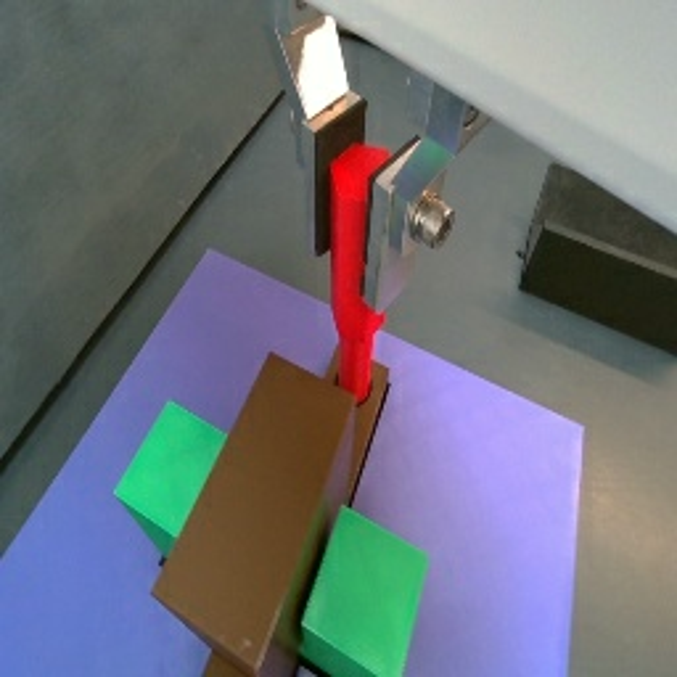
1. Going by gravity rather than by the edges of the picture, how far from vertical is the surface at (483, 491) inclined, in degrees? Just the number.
90
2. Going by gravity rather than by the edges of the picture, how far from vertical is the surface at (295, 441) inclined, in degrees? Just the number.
89
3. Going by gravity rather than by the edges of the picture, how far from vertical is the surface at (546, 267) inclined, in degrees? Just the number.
1
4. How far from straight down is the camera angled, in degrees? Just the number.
37
